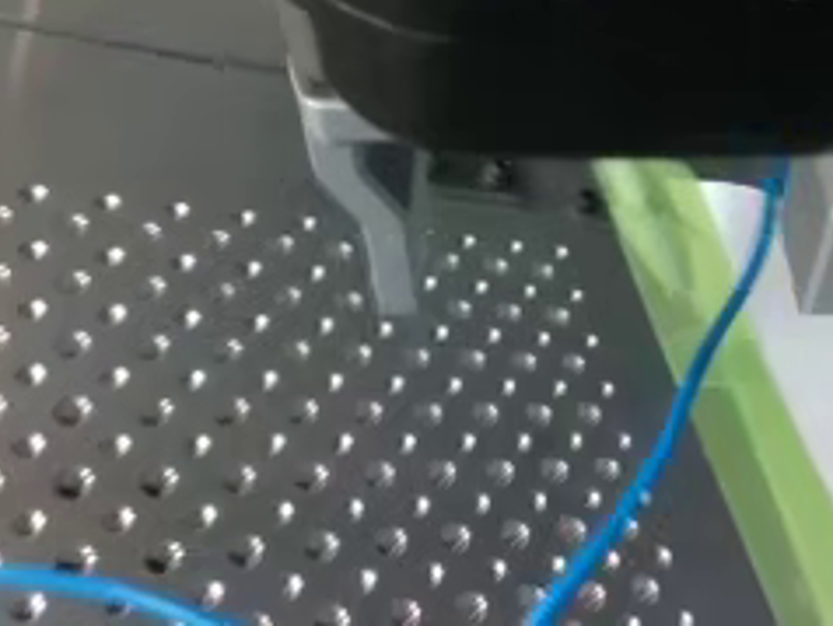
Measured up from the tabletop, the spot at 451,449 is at 0.0 cm.
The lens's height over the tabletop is 25.4 cm.
